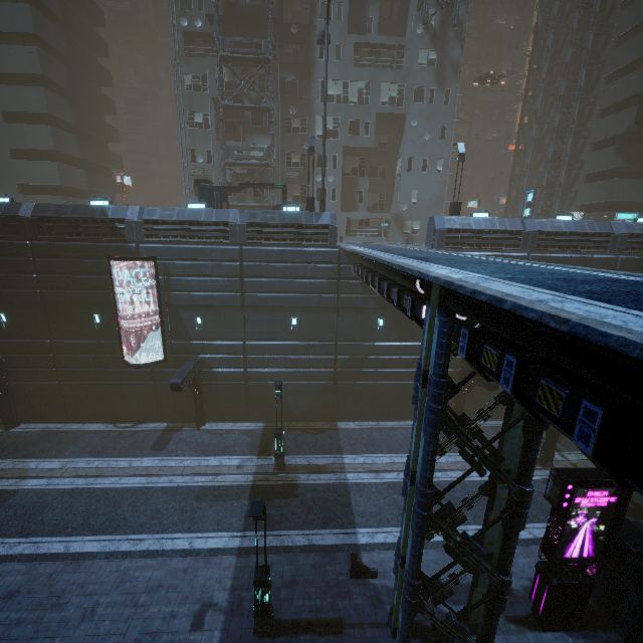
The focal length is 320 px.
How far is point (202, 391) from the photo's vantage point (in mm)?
21234

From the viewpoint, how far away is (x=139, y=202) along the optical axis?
61.1 m

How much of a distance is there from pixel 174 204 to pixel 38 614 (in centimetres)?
6283

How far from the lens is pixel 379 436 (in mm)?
21219

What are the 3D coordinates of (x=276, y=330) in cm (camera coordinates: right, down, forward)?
(-291, 55, 2089)

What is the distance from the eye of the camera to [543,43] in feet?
121

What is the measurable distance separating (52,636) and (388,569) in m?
11.6

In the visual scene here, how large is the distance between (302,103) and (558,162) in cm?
3054

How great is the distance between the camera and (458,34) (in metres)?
29.1

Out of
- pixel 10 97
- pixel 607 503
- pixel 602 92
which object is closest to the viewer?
pixel 607 503

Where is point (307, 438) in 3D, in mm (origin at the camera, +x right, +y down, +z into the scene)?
(-878, 7577, 20812)

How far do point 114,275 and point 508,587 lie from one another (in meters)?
22.9

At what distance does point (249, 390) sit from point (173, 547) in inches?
379

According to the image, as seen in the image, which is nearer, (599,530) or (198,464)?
(599,530)

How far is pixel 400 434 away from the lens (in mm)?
21500

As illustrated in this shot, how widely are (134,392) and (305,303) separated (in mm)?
12821

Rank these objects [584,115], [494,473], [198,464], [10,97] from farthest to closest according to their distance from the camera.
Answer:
[584,115] → [10,97] → [198,464] → [494,473]

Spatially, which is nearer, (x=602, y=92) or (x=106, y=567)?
(x=106, y=567)

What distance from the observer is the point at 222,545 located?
13.6 meters

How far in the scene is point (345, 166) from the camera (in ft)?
108

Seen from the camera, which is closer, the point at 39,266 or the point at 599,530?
the point at 599,530

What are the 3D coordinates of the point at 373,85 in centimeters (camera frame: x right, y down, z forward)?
(480, -2186, 2983)

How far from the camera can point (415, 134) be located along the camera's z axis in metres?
31.1
